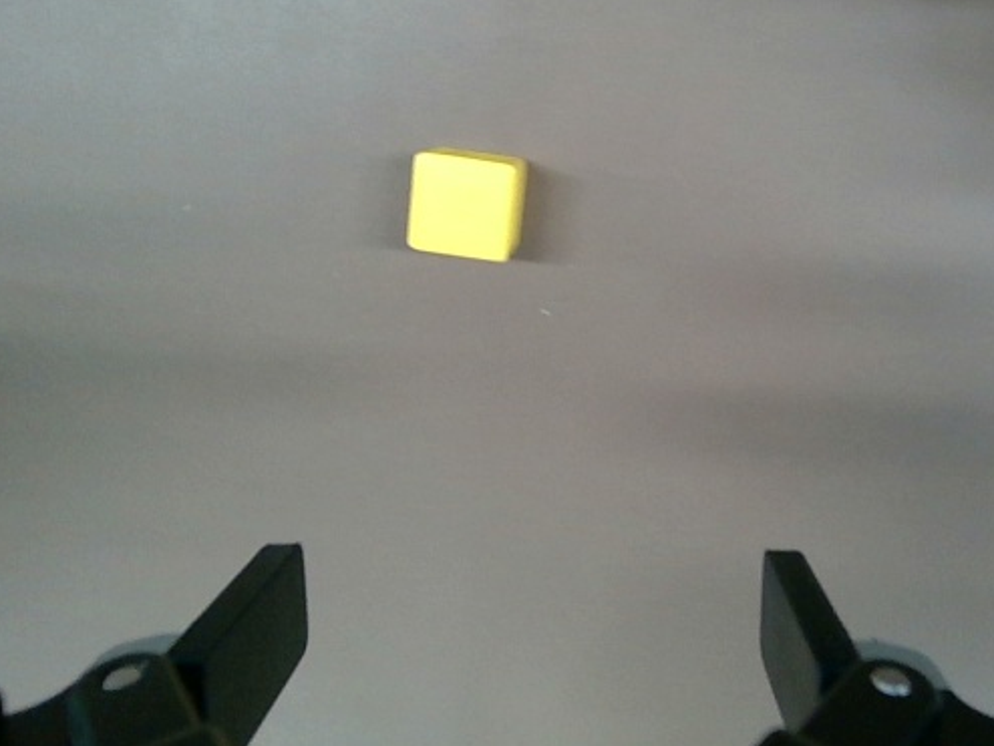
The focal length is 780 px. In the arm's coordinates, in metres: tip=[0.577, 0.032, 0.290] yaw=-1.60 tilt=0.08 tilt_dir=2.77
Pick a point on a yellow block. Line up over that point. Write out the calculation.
Yellow block: pixel (469, 204)
Going straight down, the gripper lands at: (582, 294)
Error right in the picture ~ -0.054 m
Error up in the picture ~ 0.055 m
Picture right, in the arm's axes = (cos(yaw), sin(yaw)) = (cos(-1.60), sin(-1.60)) = (-0.029, -1.000)
Picture up, in the arm's axes = (-sin(yaw), cos(yaw)) = (1.000, -0.029)
Move = error right * picture right + error up * picture up = -0.054 * (-0.029, -1.000) + 0.055 * (1.000, -0.029) = (0.057, 0.052) m
Goal = tip + move = (0.577, 0.032) + (0.057, 0.052) = (0.634, 0.084) m
Distance to move = sqrt(0.057**2 + 0.052**2) = 0.077 m
Lined up before moving (within 0.02 m)? 0.077 >= 0.02, so no
